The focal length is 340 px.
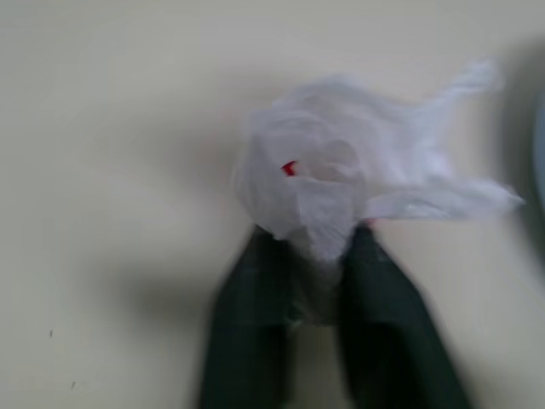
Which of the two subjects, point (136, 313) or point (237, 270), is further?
point (136, 313)

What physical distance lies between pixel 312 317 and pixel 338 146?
0.044 metres

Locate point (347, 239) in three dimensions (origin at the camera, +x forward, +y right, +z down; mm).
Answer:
(67, 16, 7)

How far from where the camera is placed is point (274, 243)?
6.7cm

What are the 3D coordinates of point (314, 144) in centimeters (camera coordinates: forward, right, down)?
(8.6, 1.2, -1.5)

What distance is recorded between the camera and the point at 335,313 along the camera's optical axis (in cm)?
7.2

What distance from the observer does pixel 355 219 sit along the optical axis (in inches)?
2.79

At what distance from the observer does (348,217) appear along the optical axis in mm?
70

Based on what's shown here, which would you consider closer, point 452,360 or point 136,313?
point 452,360

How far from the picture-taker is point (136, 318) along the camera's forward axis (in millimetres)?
100

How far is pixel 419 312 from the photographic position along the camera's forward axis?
0.063 m

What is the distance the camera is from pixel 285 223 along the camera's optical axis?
0.071 meters

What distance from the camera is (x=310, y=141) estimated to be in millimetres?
86

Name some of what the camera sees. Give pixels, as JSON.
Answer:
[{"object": "crumpled white wad", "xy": [340, 183]}]

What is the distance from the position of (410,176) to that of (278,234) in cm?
4.7

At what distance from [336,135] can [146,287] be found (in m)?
0.074
